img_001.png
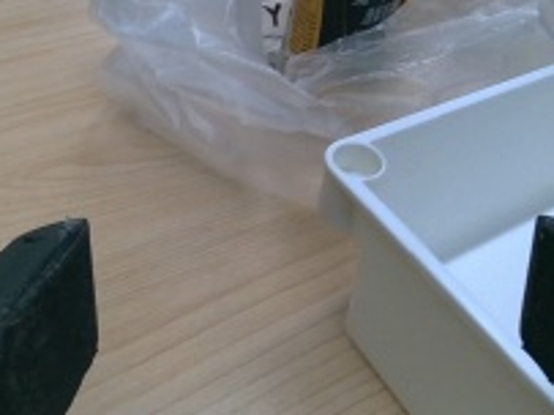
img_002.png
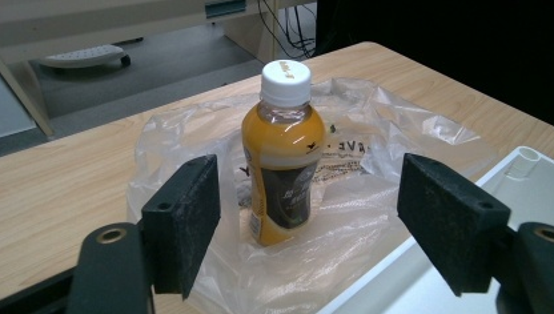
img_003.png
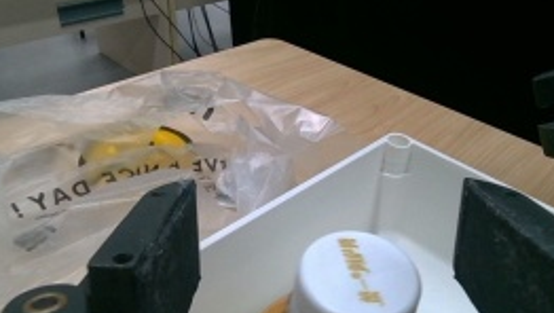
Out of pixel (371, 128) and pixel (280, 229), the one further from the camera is pixel (371, 128).
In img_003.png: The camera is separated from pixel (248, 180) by 35.3 centimetres.
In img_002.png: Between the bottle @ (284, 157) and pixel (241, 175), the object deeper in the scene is pixel (241, 175).
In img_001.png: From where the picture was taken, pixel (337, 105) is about 19.4 centimetres away.
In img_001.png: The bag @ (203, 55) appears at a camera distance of 20.8 centimetres.
